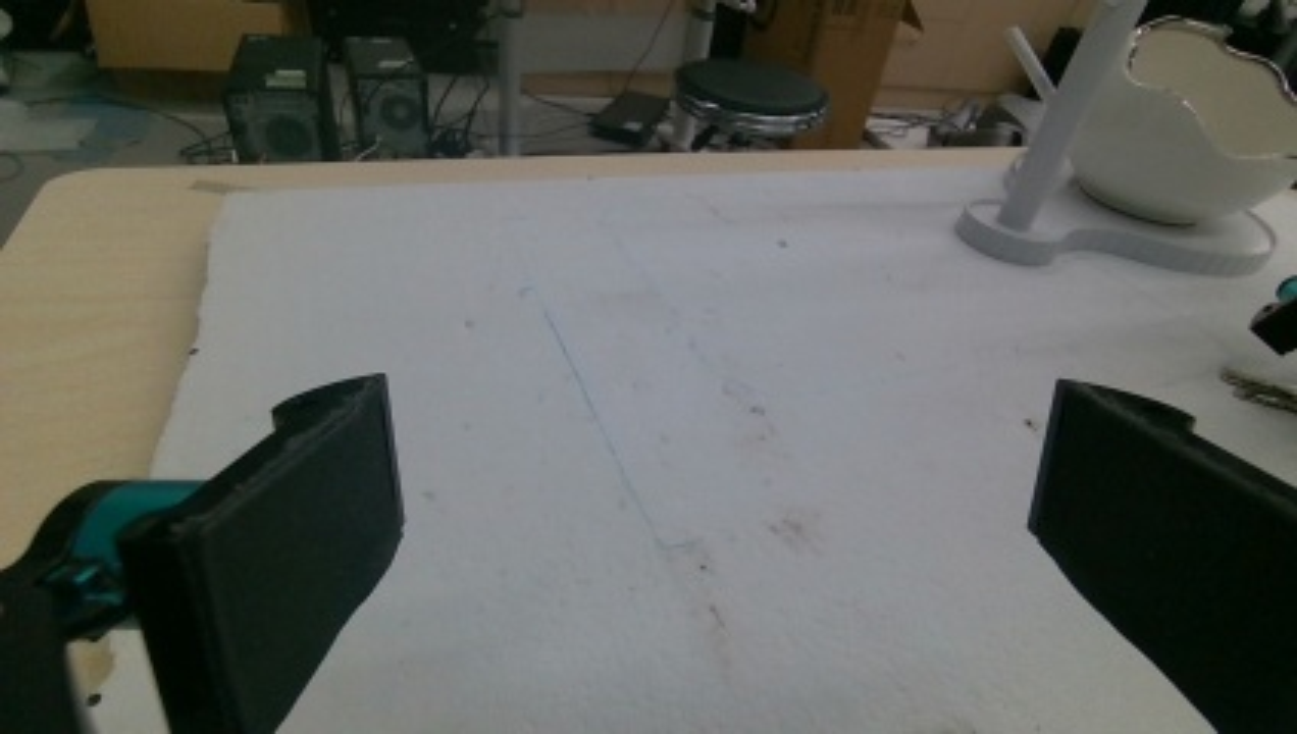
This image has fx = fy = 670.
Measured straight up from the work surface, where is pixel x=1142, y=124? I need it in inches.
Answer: 2.9 inches.
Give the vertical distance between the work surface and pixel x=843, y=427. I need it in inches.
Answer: 0.0 inches.
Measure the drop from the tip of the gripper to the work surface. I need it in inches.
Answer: 3.6 inches.
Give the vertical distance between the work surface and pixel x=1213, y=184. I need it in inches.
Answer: 2.0 inches.
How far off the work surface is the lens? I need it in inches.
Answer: 6.5 inches.
